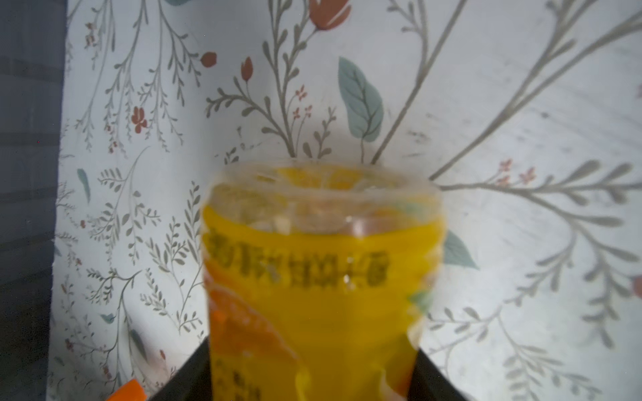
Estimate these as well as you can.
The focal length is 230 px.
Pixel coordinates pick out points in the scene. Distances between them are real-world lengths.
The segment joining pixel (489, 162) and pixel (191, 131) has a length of 5.4 in.
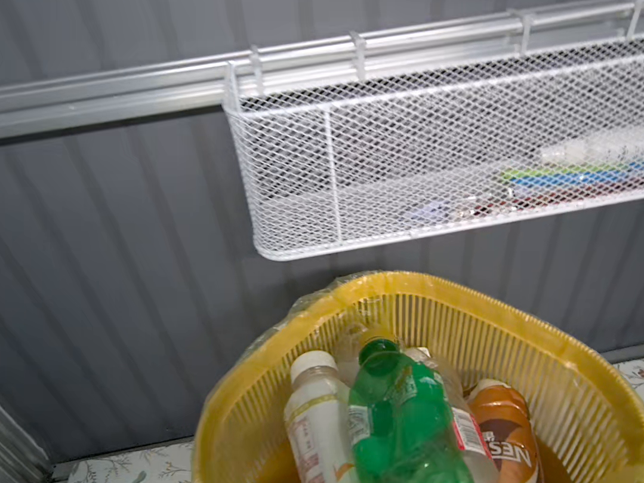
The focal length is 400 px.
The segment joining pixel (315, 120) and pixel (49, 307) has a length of 15.6 in.
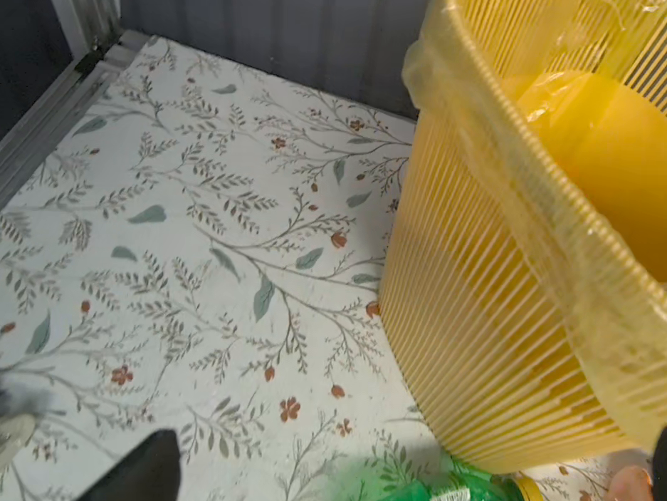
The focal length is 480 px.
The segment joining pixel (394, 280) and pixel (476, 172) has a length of 7.8 in.
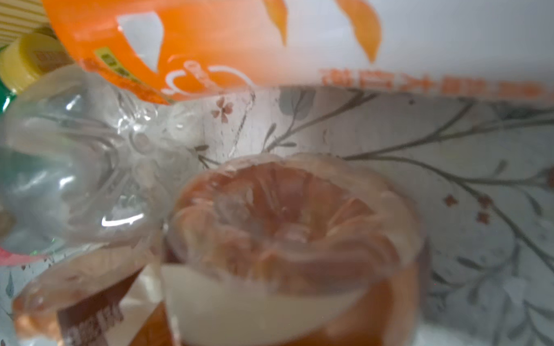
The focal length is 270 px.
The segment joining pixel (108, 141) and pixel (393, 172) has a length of 3.9 in.
